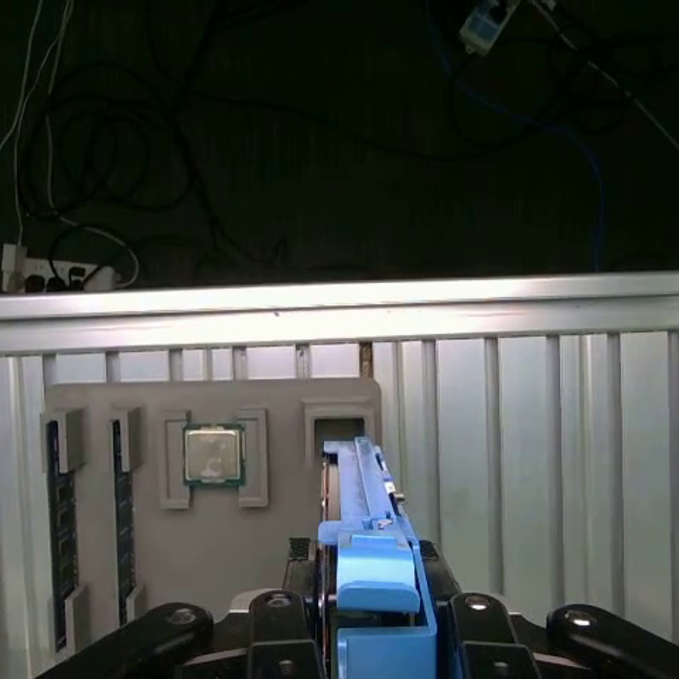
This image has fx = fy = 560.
Estimate the processor chip @ (214,456)'s real width, not how big it looks in the image. Give it in millimetres. -> 35mm
Could you estimate how far the processor chip @ (214,456) is from the camera? Give it in millimetres. -> 333mm
